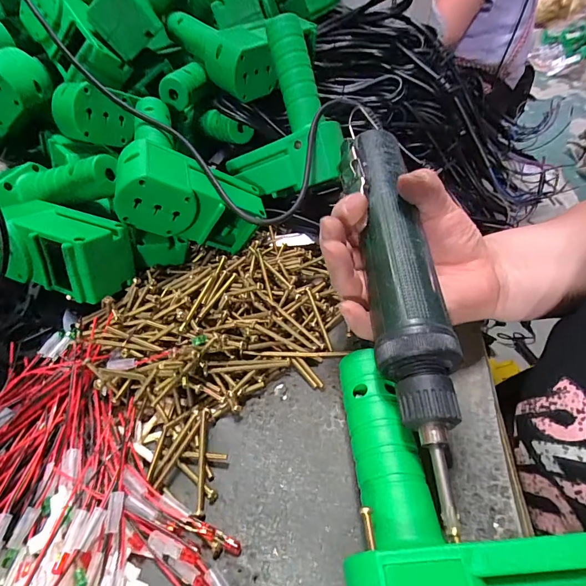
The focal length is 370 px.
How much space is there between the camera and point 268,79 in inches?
14.79

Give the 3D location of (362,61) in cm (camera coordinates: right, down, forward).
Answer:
(8.4, -28.2, 45.0)

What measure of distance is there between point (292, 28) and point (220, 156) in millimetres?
144

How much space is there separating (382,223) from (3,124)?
14.99 inches

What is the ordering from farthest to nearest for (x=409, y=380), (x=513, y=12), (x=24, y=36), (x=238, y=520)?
(x=513, y=12), (x=24, y=36), (x=238, y=520), (x=409, y=380)

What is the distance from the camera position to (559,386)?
0.205 metres

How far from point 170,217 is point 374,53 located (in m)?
0.331

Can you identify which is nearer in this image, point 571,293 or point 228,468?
point 228,468

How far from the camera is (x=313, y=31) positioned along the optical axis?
1.318 feet

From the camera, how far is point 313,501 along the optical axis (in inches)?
8.03

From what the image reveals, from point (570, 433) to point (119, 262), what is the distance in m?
0.306

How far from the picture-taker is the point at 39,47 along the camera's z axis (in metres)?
0.385

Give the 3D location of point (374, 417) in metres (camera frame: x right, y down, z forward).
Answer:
(0.042, 0.064, 0.191)

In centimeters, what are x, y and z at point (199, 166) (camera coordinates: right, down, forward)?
(-7.8, -10.5, 30.7)

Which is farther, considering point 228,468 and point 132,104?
point 132,104

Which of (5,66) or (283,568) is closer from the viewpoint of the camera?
(283,568)

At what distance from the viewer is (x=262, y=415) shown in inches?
9.45

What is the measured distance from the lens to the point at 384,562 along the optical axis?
5.58 inches

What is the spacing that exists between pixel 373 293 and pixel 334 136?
0.609 ft

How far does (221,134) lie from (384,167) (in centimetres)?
22.6

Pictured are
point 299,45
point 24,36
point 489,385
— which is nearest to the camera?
point 489,385

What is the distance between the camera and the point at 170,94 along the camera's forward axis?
37.9cm

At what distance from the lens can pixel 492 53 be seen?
1.056 metres
